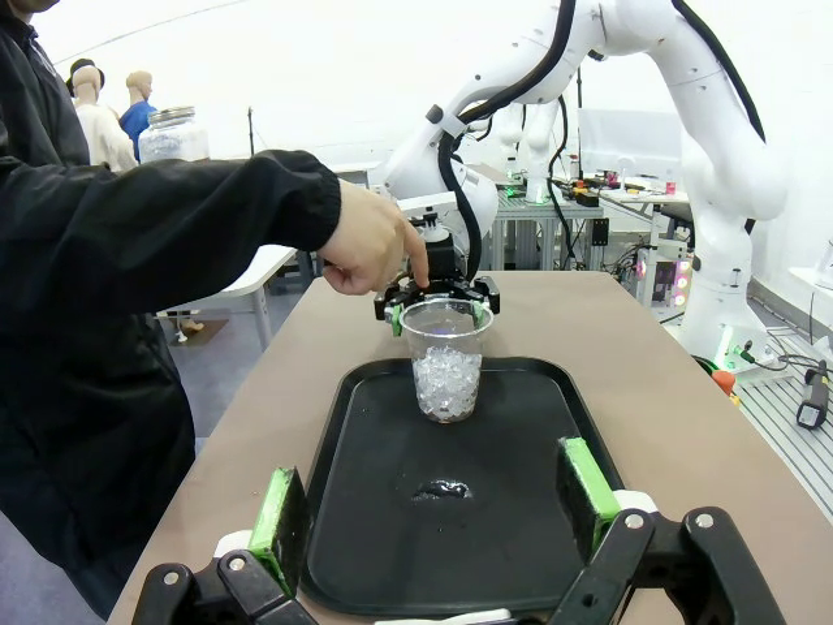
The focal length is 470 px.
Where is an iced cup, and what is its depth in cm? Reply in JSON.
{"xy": [444, 371], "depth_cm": 43.7}
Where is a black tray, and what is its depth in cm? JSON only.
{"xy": [392, 554], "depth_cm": 32.5}
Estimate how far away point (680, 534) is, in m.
0.09
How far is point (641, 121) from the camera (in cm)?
209.0
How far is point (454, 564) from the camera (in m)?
0.31
